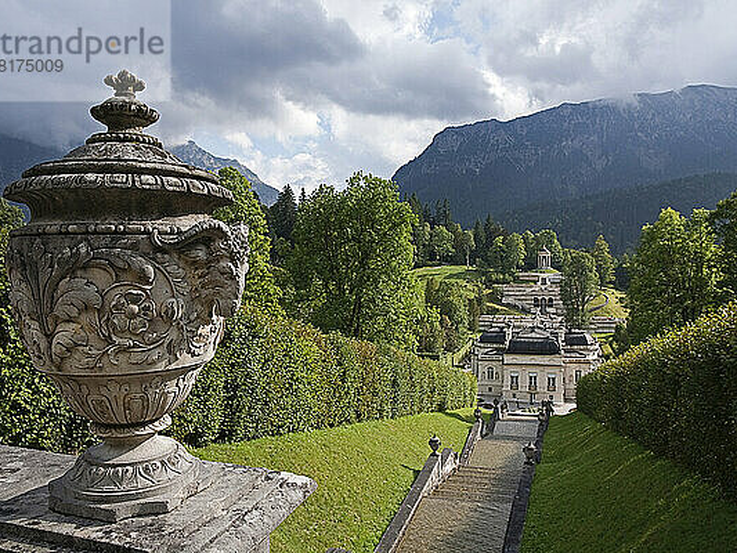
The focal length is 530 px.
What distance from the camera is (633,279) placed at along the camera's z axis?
27.7 meters

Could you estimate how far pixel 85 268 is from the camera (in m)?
2.99

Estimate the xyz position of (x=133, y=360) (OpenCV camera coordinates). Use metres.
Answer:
(-1.34, 0.48, 3.08)

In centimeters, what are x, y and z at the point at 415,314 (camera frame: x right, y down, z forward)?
(213, 173, 2417)

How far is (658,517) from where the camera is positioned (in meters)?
8.11

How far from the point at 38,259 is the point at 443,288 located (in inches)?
2854

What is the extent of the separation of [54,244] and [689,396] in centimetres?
1042

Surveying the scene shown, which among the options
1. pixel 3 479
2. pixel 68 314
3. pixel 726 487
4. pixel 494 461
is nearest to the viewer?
pixel 68 314

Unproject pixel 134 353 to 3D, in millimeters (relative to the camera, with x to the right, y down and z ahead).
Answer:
(-1335, 439, 3076)

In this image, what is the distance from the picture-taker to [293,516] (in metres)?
9.08

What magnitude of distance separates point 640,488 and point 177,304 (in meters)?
9.93

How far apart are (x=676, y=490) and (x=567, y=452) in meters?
10.4

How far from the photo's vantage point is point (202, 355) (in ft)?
11.3

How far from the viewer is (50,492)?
3409 millimetres

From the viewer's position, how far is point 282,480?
3.91 metres

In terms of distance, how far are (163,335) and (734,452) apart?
26.3 ft

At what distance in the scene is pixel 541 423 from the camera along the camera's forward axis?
26.0m

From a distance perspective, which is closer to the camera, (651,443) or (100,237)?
(100,237)

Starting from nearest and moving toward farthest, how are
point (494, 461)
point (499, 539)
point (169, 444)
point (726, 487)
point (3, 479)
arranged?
point (169, 444)
point (3, 479)
point (726, 487)
point (499, 539)
point (494, 461)

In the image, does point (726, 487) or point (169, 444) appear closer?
point (169, 444)

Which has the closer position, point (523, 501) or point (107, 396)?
point (107, 396)

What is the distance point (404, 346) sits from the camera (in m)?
24.0

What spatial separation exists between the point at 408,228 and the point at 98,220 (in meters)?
20.7
